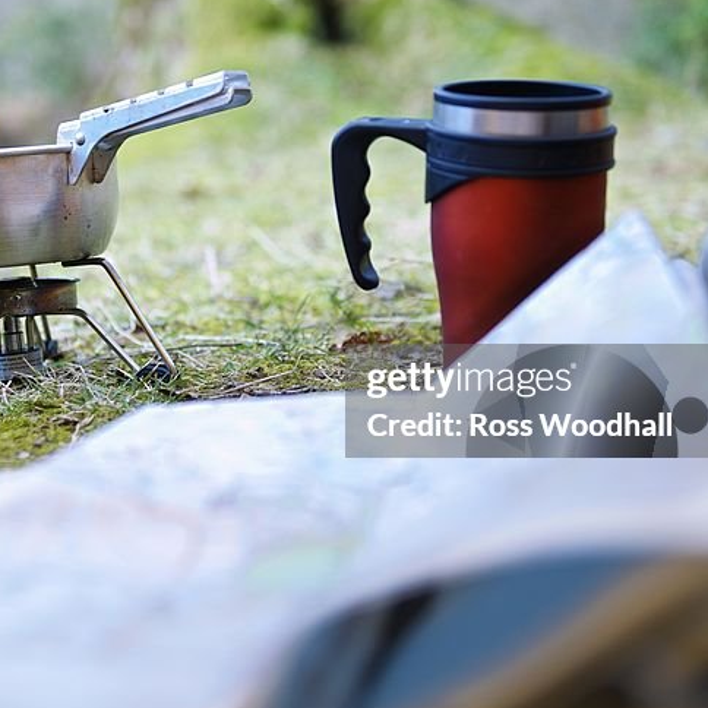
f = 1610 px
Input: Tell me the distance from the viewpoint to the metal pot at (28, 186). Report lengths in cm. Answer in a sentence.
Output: The camera sees the metal pot at (28, 186) at a depth of 78.8 cm.
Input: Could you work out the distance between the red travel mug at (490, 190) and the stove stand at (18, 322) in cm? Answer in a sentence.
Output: The distance from the red travel mug at (490, 190) to the stove stand at (18, 322) is 28.8 cm.
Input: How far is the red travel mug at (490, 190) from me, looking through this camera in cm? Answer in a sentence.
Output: Seen from the camera, the red travel mug at (490, 190) lies at a depth of 72.7 cm.
